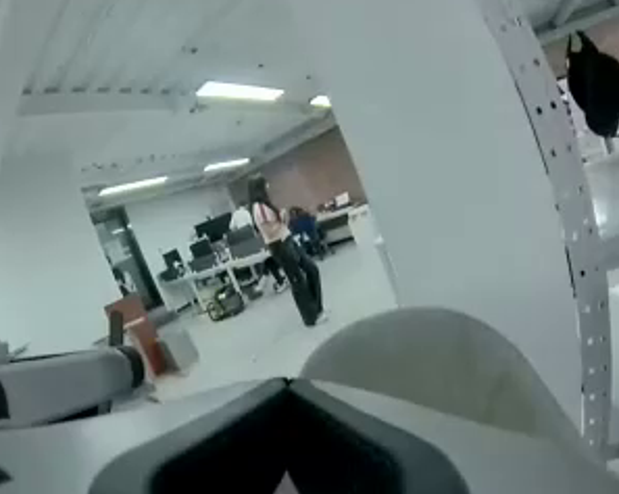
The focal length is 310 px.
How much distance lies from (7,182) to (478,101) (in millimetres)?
3973

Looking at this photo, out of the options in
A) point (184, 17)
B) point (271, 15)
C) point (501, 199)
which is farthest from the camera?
point (271, 15)

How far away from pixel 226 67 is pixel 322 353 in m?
3.45

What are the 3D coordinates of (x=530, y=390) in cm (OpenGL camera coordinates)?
(18.9, -12.5, -22.9)

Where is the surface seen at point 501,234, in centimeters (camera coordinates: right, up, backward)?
(22.6, 1.3, -34.1)

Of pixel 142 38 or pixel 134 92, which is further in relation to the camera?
pixel 134 92

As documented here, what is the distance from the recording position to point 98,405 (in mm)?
135

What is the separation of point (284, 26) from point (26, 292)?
12.028 ft

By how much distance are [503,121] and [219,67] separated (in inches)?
131.91

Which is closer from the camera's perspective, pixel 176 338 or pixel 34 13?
pixel 34 13

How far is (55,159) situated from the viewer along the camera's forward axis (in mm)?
2945

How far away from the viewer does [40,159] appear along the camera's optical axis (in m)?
2.79

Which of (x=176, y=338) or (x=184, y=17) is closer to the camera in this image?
(x=184, y=17)

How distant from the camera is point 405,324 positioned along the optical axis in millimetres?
329

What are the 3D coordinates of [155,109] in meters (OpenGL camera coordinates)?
(-1.580, 1.404, -2.854)

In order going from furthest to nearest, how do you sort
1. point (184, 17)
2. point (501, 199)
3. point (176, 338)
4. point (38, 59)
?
point (176, 338) → point (184, 17) → point (38, 59) → point (501, 199)

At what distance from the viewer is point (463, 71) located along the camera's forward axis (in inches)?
11.88

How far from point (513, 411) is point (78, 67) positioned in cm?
298.0

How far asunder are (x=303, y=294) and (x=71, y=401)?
10.746 ft

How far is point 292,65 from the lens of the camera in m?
3.56

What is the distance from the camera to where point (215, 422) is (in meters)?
0.08

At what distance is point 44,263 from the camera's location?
269.9cm

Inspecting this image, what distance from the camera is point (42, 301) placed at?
2.59m
